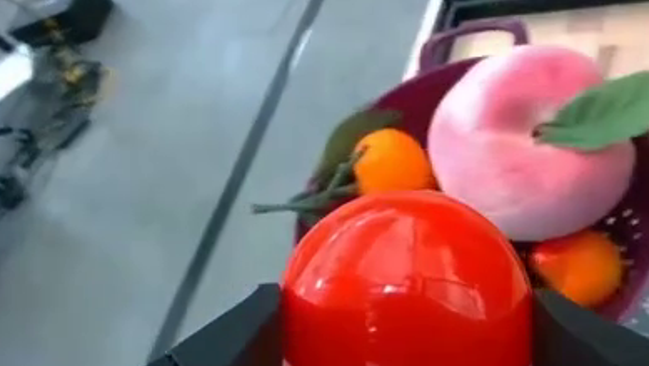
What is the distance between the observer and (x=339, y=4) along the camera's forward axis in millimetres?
2174

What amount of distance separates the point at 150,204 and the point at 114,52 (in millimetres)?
1176

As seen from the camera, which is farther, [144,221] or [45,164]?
[45,164]

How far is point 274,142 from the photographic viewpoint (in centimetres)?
193.1

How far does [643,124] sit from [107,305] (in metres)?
2.000

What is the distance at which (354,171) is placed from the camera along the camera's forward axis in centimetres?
24.5

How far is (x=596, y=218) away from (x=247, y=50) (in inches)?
88.10

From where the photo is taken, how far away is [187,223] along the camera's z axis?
6.351 ft

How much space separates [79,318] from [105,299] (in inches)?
4.91

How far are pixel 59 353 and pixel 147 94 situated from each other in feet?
3.869

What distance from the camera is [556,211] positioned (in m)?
0.183

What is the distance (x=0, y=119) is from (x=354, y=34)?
1959 mm

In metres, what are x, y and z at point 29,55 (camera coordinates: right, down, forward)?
(-1.523, -0.651, 2.917)

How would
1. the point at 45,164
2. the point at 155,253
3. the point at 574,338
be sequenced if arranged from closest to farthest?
1. the point at 574,338
2. the point at 155,253
3. the point at 45,164

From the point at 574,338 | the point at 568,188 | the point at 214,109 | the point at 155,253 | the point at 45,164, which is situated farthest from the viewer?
the point at 45,164

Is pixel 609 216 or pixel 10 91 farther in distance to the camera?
pixel 10 91

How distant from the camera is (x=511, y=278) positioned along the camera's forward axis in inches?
3.83

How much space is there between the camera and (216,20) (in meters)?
2.568

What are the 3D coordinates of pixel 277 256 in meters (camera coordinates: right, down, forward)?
(-0.139, 0.224, 1.644)

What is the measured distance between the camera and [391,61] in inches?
73.05

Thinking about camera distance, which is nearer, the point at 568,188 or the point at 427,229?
the point at 427,229

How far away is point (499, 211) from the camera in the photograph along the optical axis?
19.0 cm

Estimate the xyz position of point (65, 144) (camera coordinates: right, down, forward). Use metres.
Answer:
(-1.218, -0.177, 2.636)
